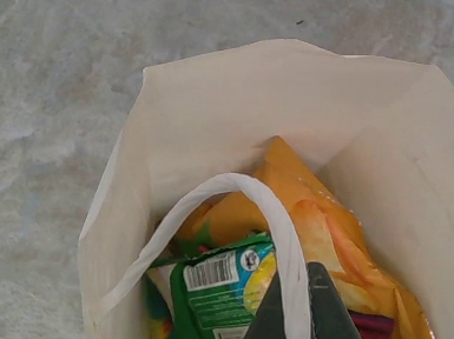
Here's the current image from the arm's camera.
Question: Which way is the green packet at x=202, y=308, left or right of the gripper jaws?
Answer: Left.

Question: Which way is the orange packet at x=331, y=250, left or right of the gripper jaws?
Answer: Right.

Question: How far should I advance the hand so its fingertips are level with the orange packet at x=331, y=250, in millimeters?
Answer: 117 mm.

Question: How far forward must the end effector still travel before its fingertips draw level with the green packet at x=202, y=308, in millimeters?
Answer: 117 mm.

